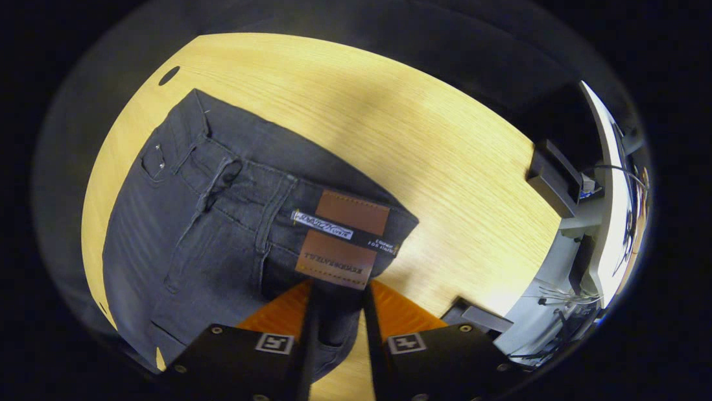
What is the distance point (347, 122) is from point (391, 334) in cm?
18.0

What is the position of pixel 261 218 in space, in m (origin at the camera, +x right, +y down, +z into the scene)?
(-0.071, 0.016, 0.145)

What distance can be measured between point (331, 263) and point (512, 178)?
7.72 inches

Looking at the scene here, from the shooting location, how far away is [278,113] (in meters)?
0.176

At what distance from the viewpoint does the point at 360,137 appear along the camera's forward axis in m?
0.173

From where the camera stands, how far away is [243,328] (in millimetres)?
69

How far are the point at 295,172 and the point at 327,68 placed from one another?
0.478ft

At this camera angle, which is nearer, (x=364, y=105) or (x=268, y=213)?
(x=268, y=213)

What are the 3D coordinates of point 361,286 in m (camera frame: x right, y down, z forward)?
(0.005, 0.064, 0.127)

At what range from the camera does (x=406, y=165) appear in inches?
6.63

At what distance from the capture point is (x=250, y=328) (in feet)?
0.231

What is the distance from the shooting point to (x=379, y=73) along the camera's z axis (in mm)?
186

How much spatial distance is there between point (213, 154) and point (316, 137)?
0.326 feet

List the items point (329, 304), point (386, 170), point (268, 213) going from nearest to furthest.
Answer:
point (329, 304) → point (268, 213) → point (386, 170)

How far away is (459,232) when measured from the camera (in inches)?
6.27

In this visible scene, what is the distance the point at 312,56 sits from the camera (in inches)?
7.52

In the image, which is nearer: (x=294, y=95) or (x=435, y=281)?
(x=435, y=281)

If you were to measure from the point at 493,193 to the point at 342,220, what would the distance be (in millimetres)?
144

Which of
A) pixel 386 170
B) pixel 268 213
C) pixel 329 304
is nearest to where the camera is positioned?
pixel 329 304

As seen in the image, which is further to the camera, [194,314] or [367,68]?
[367,68]

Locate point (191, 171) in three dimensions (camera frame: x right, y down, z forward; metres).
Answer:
(-0.158, -0.031, 0.153)

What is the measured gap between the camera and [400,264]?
0.156 meters

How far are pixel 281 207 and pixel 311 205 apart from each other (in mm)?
23
